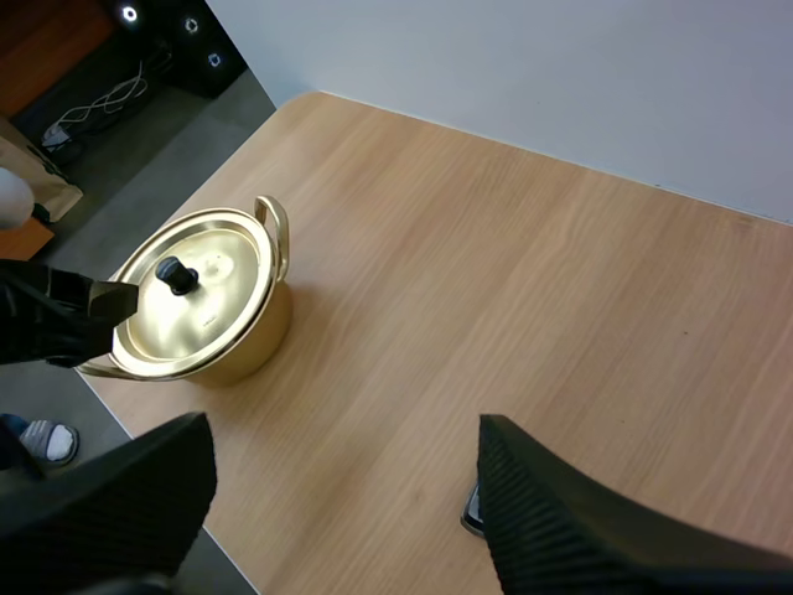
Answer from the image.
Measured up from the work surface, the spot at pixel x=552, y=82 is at 0.085 m.
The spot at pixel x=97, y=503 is 0.294 m above the work surface.
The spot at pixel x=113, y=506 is 0.290 m above the work surface.
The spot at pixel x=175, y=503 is 0.271 m above the work surface.
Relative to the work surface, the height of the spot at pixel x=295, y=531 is 0.000 m.
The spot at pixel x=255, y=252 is 0.070 m above the work surface.
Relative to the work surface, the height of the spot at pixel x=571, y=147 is 0.018 m.
